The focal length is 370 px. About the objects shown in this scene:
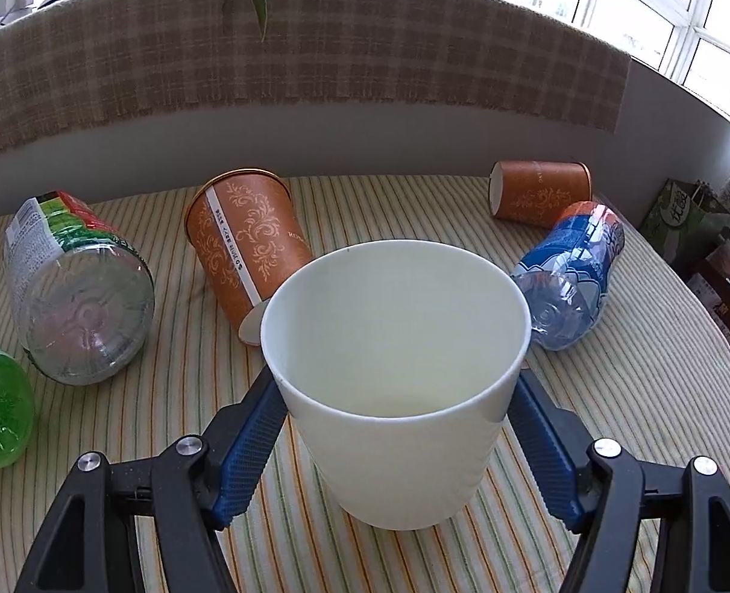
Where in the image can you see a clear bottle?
(78, 288)

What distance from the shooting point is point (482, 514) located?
15.1cm

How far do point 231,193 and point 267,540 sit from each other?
6.86 inches

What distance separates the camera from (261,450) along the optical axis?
0.090 m

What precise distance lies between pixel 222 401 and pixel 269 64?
272 mm

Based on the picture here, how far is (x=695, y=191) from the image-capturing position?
567mm

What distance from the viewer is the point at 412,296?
0.431ft

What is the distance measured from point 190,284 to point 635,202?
2.436 feet

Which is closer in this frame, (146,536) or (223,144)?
(146,536)

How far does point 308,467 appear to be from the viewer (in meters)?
0.162

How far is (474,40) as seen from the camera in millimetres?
293

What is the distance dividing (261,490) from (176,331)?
105 mm

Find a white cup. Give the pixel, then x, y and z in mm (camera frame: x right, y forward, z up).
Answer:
[396,378], at (13, 154, -34)

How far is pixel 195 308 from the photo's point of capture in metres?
0.213

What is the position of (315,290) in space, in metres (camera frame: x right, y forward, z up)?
(-0.016, 0.117, 0.002)

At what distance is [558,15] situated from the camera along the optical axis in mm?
919

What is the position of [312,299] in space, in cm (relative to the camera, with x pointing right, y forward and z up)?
(-1.7, 11.7, -0.1)

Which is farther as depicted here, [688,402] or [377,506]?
[688,402]

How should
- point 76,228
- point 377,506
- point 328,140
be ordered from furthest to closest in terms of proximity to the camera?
point 328,140 > point 76,228 > point 377,506

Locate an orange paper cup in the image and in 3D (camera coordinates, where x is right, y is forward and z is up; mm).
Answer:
[245, 247], at (-59, 175, 23)
